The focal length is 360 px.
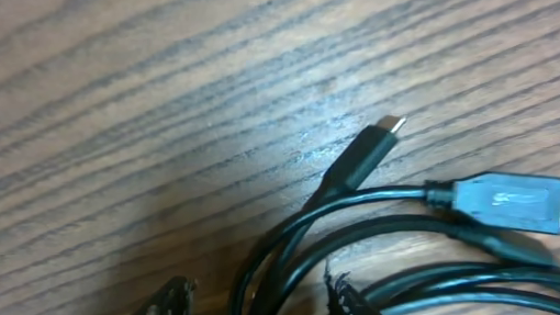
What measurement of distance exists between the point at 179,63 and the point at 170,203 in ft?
0.16

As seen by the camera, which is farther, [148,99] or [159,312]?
[148,99]

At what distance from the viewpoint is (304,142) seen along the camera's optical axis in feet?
0.40

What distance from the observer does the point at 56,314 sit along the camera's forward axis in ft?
0.36

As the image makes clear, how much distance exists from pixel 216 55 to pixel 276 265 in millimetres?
74

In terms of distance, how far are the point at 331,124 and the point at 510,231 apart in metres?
0.07

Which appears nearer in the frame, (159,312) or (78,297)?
(159,312)

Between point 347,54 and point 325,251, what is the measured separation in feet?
0.22

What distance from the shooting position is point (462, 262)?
12.1 centimetres

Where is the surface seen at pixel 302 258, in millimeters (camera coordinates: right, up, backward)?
(7, -33, -116)

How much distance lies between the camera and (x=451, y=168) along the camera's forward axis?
0.12 m

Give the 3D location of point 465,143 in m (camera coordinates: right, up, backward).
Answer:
(0.064, 0.005, -0.126)

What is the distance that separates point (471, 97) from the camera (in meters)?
0.13

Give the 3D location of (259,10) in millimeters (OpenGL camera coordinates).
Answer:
(-7, 52, -127)

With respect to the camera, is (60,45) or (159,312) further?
(60,45)

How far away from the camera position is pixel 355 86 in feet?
0.41

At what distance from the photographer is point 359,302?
0.08 metres

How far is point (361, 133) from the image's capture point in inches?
4.86

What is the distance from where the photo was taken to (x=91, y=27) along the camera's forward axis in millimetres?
123

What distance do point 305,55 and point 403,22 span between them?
3.7cm

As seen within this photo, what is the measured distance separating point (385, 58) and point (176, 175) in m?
0.08
